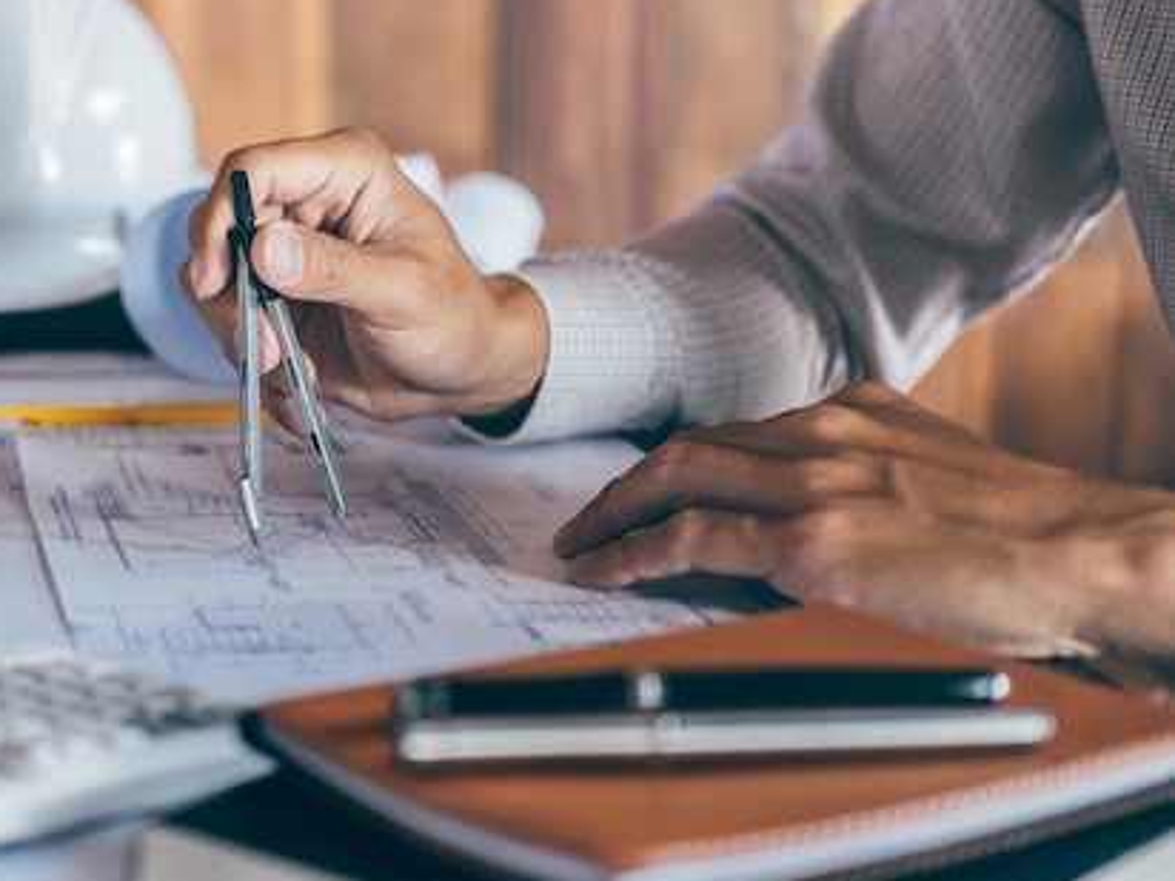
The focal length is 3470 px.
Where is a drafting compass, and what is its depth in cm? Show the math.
Location: (252, 372)
Edge pixels: (238, 169), (255, 543)
Apparent size = √((255 − 238)² + (543 − 169)²) = 374 px
Physical size ≈ 13.5 cm
Distance from the camera = focal length × physical size / apparent size = 3470 × 13.5 / 374 = 125.3 cm
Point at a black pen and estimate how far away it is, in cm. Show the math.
Location: (703, 691)
Edge pixels: (394, 697), (1005, 685)
Apparent size = √((1005 − 394)² + (697 − 685)²) = 611 px
Physical size ≈ 16.1 cm
Distance from the camera = focal length × physical size / apparent size = 3470 × 16.1 / 611 = 91.4 cm
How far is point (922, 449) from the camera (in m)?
1.190
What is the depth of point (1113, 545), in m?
1.124
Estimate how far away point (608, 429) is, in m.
1.402
